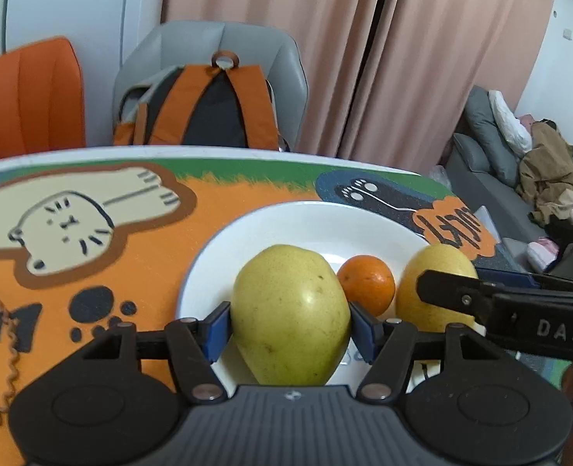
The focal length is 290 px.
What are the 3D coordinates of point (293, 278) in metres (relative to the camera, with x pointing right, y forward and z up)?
(0.003, 0.124, -0.020)

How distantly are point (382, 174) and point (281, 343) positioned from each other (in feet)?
1.104

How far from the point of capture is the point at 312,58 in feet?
3.997

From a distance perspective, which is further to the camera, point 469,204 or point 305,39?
point 469,204

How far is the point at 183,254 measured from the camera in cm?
21.7

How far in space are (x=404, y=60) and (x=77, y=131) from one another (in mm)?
1509

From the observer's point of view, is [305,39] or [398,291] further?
[305,39]

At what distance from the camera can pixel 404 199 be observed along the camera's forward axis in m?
0.352

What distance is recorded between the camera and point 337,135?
149.7cm

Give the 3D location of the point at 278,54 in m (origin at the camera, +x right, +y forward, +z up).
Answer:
(-0.021, 0.595, 0.427)

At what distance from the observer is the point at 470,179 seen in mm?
1543

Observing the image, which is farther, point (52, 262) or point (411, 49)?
point (411, 49)

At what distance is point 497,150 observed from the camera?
1.457 metres

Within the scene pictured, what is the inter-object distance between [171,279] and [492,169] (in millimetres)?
2025

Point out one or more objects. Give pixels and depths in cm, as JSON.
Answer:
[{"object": "orange", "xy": [366, 284], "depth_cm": 17.7}, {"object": "pear", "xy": [290, 313], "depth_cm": 11.6}, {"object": "white plate", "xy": [294, 220], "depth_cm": 21.8}]

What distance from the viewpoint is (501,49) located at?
125.7 cm

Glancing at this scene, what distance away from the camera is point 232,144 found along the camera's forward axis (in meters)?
0.535

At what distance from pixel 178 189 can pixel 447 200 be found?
0.366 metres
